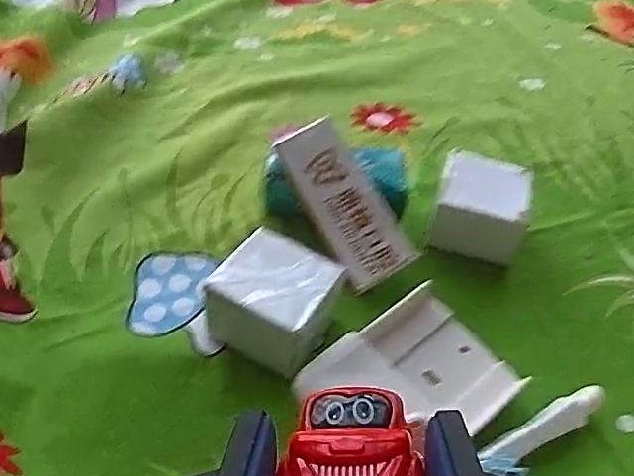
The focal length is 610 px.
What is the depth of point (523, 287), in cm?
29.6
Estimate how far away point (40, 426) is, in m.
0.214
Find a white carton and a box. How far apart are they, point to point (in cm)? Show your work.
White carton: at (343, 204), depth ≈ 27.3 cm
Box: at (271, 298), depth ≈ 23.3 cm
Gap in the image plane ≈ 4.9 cm
Depth gap = 27.3 − 23.3 = 4.0 cm
Straight-line distance = √(gap in the image plane² + depth gap²) = √(4.9² + 4.0²) = 6.3 cm
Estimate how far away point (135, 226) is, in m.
0.297
